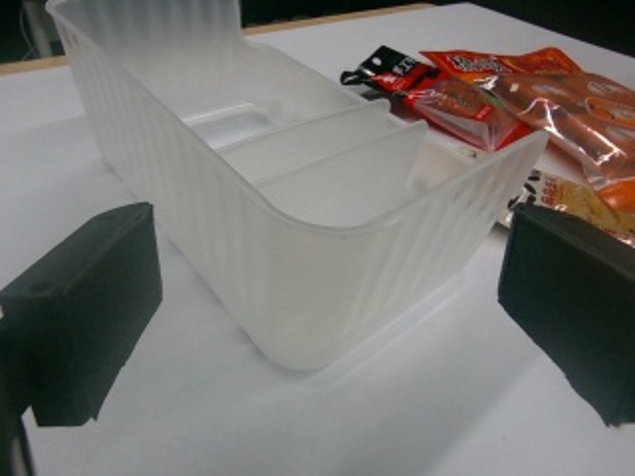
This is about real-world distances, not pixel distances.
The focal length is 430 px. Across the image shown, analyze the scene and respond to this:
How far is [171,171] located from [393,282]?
0.313 ft

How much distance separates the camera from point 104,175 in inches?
10.46

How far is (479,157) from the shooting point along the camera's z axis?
31.0 cm

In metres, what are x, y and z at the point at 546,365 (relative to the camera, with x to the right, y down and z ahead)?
(0.105, 0.059, 0.199)

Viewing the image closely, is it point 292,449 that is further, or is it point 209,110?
point 209,110

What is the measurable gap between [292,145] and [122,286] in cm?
14.0

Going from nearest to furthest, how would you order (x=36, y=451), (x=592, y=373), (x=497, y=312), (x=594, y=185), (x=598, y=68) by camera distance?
(x=592, y=373), (x=36, y=451), (x=497, y=312), (x=594, y=185), (x=598, y=68)

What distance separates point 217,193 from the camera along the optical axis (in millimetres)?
138

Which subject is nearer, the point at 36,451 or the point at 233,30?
the point at 36,451

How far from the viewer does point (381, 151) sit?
214 millimetres

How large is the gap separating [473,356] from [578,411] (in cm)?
4.6

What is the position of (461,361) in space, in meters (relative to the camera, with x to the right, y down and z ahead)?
(0.064, 0.056, 0.195)

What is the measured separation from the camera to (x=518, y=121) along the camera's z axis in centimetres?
35.9

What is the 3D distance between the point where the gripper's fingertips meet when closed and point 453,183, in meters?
0.04

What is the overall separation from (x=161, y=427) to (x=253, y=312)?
0.05 metres

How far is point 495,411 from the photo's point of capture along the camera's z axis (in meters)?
0.18

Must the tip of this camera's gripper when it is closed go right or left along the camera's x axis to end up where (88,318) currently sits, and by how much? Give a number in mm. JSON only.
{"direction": "left", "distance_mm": 44}

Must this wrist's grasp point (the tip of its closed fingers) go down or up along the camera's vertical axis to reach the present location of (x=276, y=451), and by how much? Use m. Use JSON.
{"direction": "down", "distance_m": 0.076}

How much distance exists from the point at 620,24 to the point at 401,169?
628 millimetres

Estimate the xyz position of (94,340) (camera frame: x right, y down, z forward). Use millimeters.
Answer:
(-38, 17, 71)

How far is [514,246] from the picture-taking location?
3.73 inches

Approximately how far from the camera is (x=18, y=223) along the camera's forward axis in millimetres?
228

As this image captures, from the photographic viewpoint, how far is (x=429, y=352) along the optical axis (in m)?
0.20

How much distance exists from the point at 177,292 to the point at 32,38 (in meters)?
1.65

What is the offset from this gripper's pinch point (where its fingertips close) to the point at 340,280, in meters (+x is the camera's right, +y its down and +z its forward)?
(0.000, 0.010, 0.015)

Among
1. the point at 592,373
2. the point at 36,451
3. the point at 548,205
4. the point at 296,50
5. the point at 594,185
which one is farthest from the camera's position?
the point at 296,50
